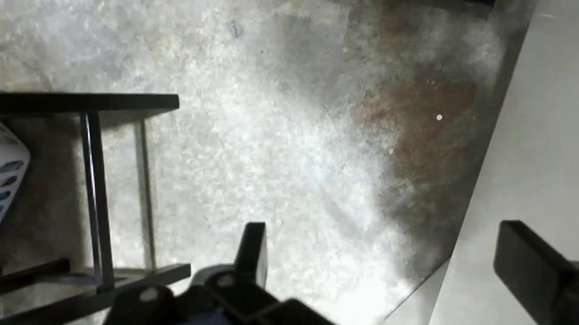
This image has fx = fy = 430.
viewer distance to the white slotted basket at pixel (2,147) = 105.6 cm
nearer to lens (the spot at pixel (150,174) / the spot at pixel (402,240)) = the spot at pixel (402,240)
farther from camera (the spot at pixel (95,173) vs the spot at pixel (36,3)) = the spot at pixel (36,3)
3D distance between the white slotted basket at pixel (2,147) and the spot at pixel (95,173) = 41.9 cm
camera range to the spot at pixel (173,230) = 107.7 cm
depth reading for the spot at pixel (298,306) = 9.4 cm
sensor-to-spot at pixel (240,199) distance = 102.6 cm
